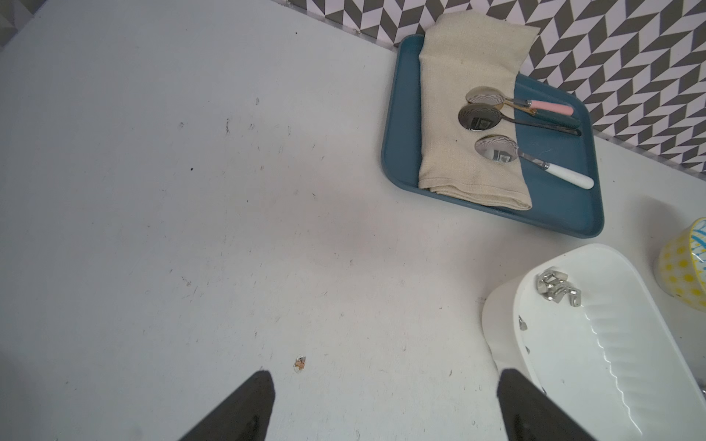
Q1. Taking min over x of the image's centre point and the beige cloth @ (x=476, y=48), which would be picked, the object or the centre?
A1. the centre

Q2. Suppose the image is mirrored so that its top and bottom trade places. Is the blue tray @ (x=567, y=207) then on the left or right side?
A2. right

